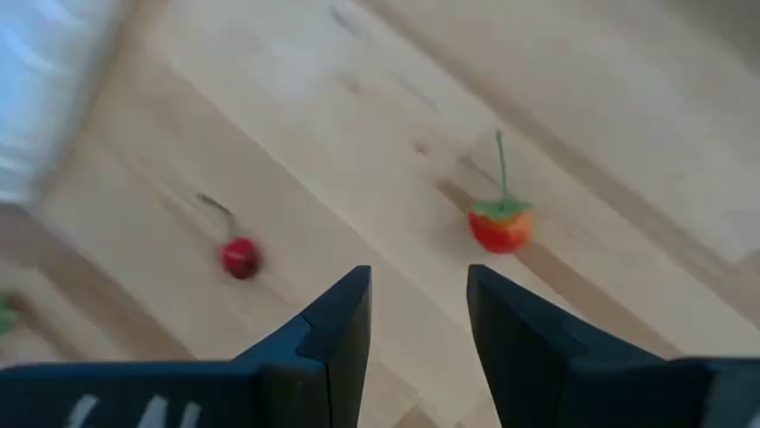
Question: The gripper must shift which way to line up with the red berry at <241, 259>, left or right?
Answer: Left.

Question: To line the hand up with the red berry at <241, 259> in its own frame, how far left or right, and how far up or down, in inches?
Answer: Left by 3.3 in and down by 1.3 in.

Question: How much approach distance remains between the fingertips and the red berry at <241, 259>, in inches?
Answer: Approx. 3.1 in.

